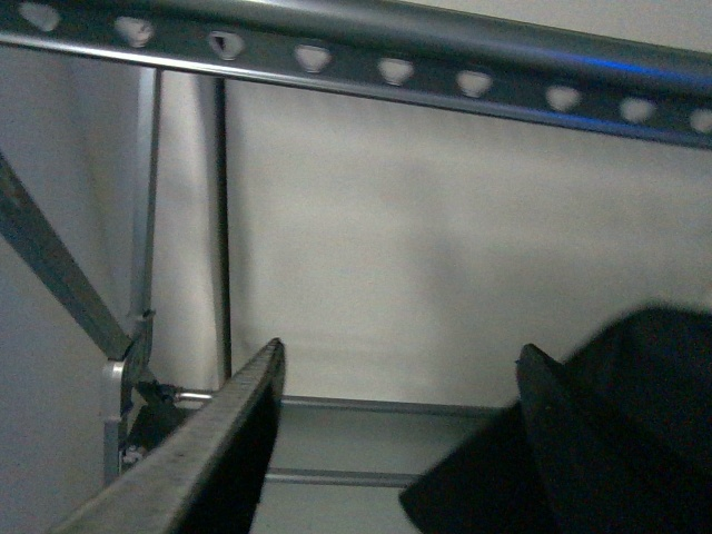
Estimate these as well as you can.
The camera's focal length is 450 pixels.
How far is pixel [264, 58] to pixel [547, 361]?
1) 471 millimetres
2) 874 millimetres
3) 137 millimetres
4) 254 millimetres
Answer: 4) 254 millimetres
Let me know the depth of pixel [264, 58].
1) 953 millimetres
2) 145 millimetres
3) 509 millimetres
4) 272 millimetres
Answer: 4) 272 millimetres
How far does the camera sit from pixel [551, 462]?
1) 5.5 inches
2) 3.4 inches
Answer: 2) 3.4 inches
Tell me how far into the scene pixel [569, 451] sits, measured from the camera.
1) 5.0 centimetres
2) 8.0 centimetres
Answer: 2) 8.0 centimetres
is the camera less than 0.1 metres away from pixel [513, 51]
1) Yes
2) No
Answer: 2) No
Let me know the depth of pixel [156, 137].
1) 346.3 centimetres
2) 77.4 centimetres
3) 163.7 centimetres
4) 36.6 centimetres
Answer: 2) 77.4 centimetres
